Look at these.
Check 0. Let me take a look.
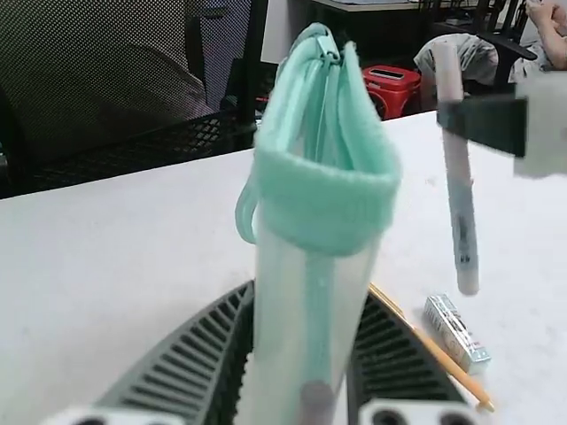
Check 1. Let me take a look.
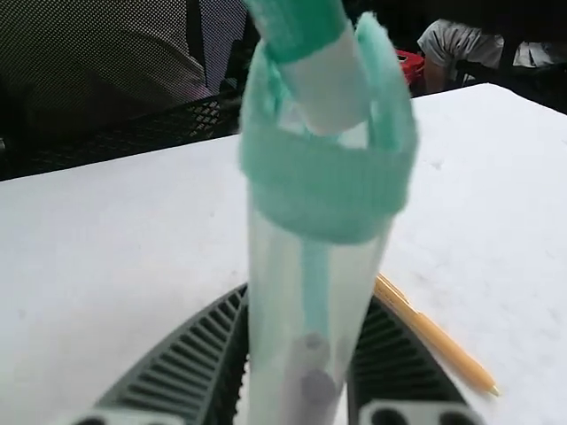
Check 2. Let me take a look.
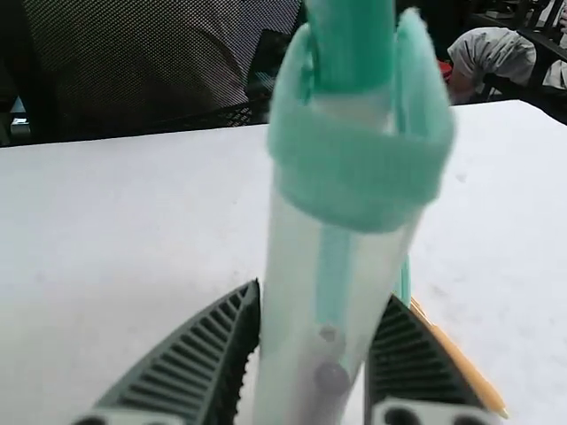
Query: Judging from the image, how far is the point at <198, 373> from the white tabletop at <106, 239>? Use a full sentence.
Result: In the real scene, the point at <198, 373> and the white tabletop at <106, 239> are separated by 27.0 cm, point to point.
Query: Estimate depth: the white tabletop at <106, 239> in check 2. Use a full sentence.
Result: The white tabletop at <106, 239> in check 2 sits 32.6 cm from the camera.
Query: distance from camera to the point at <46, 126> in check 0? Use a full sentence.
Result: Measured from the camera, the point at <46, 126> in check 0 is 65.4 cm away.
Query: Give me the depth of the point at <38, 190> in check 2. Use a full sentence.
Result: The camera depth at the point at <38, 190> in check 2 is 36.6 cm.
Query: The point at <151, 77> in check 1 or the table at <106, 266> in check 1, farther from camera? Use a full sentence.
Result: Of the point at <151, 77> in check 1 and the table at <106, 266> in check 1, the one with the larger depth is the point at <151, 77> in check 1.
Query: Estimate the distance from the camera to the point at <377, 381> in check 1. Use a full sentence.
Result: Seen from the camera, the point at <377, 381> in check 1 lies at a depth of 8.9 cm.
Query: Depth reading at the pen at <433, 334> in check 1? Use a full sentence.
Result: Along the camera's viewing axis, the pen at <433, 334> in check 1 is 26.8 cm out.
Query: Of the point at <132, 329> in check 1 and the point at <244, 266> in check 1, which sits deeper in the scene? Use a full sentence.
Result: Depth comparison of the point at <132, 329> in check 1 and the point at <244, 266> in check 1: the farther is the point at <244, 266> in check 1.
